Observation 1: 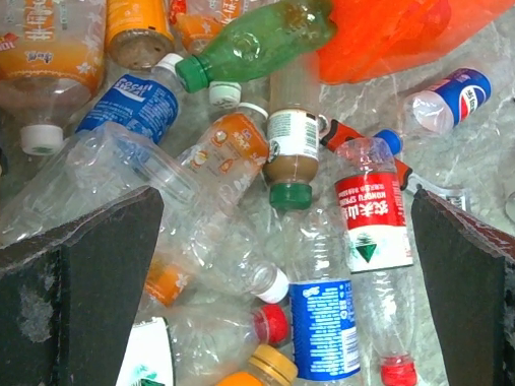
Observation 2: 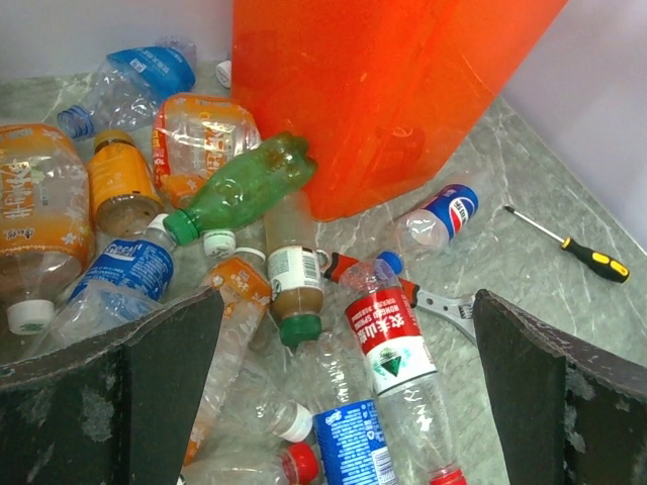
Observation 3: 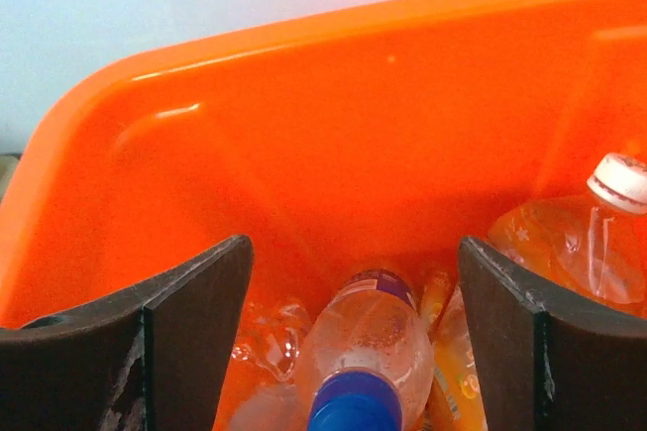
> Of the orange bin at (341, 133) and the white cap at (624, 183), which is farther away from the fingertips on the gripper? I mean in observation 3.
white cap
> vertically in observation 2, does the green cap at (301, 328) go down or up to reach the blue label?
down
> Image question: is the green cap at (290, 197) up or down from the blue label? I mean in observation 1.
up
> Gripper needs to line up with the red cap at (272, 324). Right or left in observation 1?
left
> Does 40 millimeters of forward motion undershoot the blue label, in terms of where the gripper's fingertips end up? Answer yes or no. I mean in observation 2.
No
